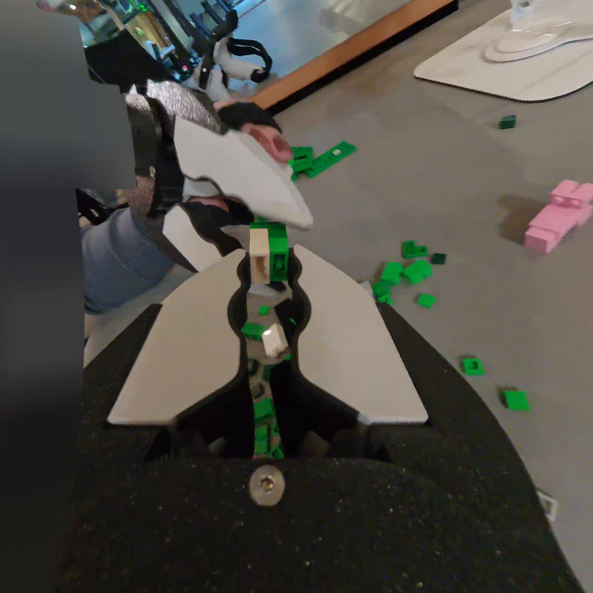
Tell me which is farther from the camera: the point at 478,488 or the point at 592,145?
the point at 592,145

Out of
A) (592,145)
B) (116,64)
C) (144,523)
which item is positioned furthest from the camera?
(116,64)

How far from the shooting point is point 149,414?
64mm

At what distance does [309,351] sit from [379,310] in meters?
0.027

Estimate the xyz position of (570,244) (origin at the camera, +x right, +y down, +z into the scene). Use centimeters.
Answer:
(16.4, -3.3, 19.7)

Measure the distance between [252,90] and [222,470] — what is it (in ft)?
2.216

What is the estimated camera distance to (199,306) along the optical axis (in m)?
0.091

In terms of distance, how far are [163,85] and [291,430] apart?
8.22 inches

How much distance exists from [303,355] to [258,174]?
8.6 centimetres

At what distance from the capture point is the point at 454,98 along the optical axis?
0.343m

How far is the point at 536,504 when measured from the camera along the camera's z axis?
57mm

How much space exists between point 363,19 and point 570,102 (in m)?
0.449

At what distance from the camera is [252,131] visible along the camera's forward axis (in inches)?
6.31

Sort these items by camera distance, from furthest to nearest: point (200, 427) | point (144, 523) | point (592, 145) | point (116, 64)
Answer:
point (116, 64)
point (592, 145)
point (200, 427)
point (144, 523)

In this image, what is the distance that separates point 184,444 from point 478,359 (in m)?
0.168

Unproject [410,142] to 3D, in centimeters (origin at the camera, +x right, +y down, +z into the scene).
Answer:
(12.1, -16.7, 32.8)

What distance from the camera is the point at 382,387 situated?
0.073 m

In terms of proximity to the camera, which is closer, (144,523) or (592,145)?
(144,523)

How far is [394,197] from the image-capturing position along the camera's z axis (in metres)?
0.288

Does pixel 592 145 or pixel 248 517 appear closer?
pixel 248 517

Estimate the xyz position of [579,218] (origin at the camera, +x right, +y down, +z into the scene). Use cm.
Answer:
(16.8, -4.8, 19.5)

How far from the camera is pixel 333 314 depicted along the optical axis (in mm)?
92

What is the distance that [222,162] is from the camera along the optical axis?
13.6 cm
